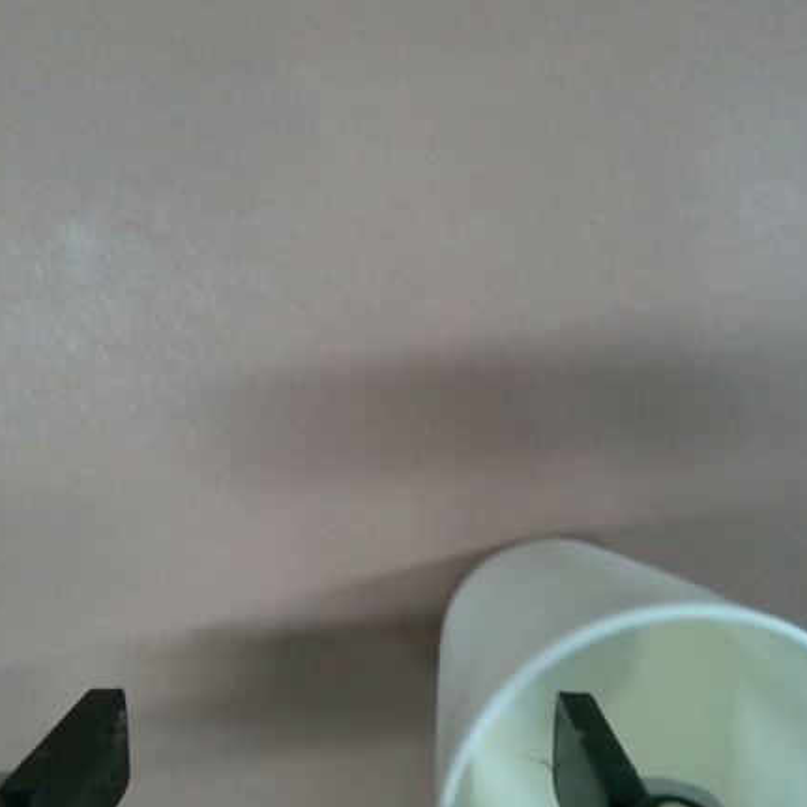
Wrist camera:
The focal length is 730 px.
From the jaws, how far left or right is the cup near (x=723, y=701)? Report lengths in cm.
9.3 cm to the right
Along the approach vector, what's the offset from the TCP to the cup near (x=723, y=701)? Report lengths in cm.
About 1.4 cm
